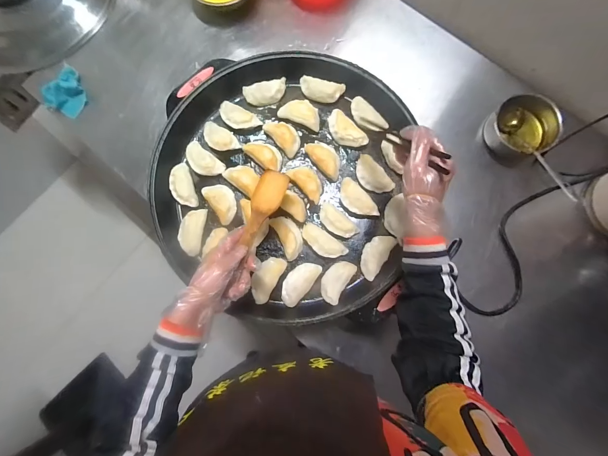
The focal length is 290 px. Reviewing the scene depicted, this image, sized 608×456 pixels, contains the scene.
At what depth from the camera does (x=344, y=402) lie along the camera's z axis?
0.297 meters

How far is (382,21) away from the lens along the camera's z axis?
28.17 inches

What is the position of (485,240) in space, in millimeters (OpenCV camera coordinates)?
(405, 27, 641)

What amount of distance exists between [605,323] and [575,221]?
0.850ft

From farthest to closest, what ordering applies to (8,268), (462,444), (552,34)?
(8,268) > (552,34) > (462,444)

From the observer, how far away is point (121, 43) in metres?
0.750

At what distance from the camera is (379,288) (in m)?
0.518

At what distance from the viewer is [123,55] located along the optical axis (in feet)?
2.444

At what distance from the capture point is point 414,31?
0.692 meters

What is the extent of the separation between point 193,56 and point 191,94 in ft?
0.752

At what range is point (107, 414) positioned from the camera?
350mm

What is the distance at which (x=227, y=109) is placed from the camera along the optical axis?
632mm

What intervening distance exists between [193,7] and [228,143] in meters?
0.435

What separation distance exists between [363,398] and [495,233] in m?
0.524

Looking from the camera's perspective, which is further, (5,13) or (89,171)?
(89,171)

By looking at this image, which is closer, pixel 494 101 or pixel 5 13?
pixel 494 101

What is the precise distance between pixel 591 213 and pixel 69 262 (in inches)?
87.11

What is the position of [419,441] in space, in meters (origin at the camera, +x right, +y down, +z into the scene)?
(0.104, 0.193, 0.259)

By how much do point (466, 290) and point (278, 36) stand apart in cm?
76.9

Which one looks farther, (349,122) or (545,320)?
(545,320)

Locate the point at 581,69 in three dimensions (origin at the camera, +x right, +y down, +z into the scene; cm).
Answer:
(56.7, -32.3, 58.4)

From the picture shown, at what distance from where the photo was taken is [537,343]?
32.24 inches

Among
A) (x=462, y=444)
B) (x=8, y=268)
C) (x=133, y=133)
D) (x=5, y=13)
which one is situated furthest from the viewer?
(x=8, y=268)
